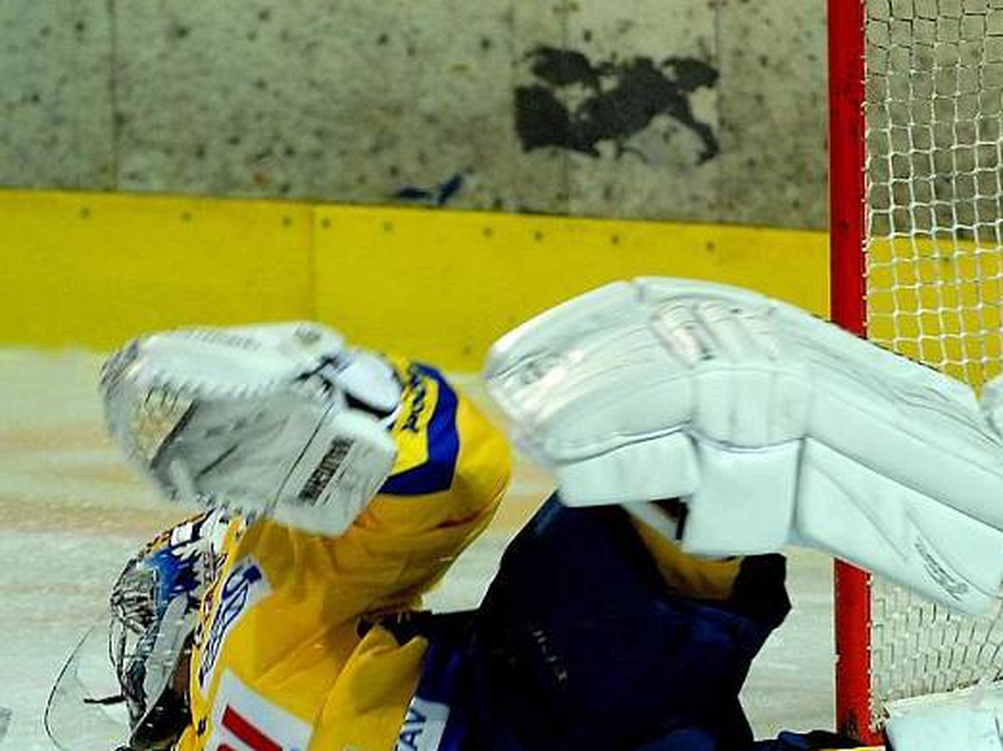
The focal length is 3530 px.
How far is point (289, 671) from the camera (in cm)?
422.0
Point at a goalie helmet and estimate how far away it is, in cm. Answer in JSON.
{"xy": [160, 625], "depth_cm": 449.0}
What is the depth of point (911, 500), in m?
3.762
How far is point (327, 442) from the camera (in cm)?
387.7
